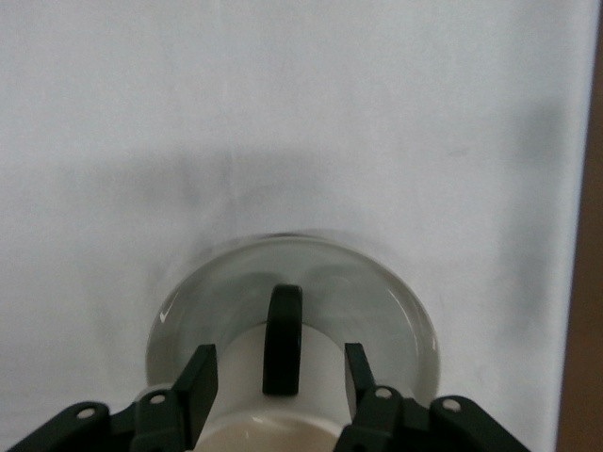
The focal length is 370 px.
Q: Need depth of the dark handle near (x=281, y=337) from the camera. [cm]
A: About 16 centimeters.
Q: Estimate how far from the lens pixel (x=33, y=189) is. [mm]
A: It's roughly 223 millimeters from the lens.
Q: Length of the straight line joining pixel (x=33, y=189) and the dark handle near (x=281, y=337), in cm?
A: The distance is about 18 centimeters.
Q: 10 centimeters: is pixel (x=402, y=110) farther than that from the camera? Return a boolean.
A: true
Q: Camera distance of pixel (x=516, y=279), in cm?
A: Depth: 23 centimeters.
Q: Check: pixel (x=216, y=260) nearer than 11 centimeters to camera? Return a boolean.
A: false
